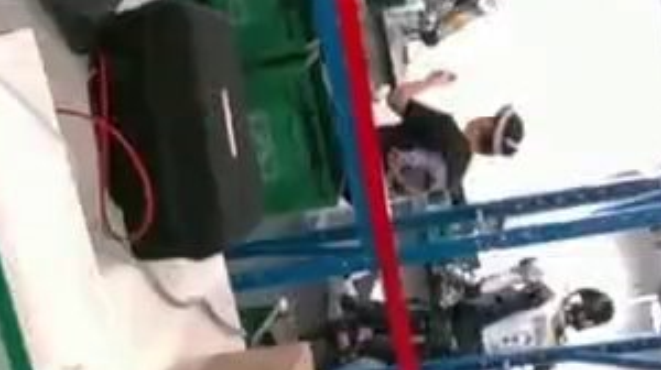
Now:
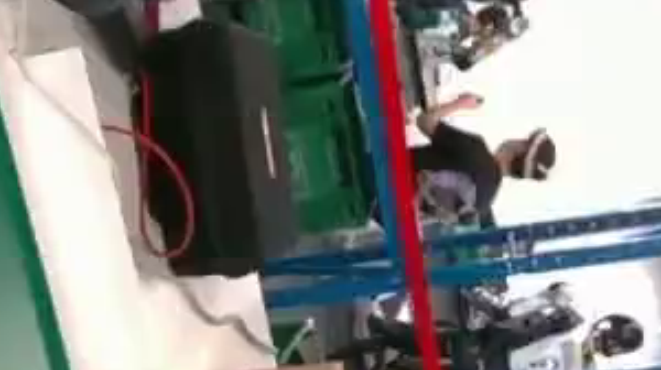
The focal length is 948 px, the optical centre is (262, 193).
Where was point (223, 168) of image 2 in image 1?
[184, 150]
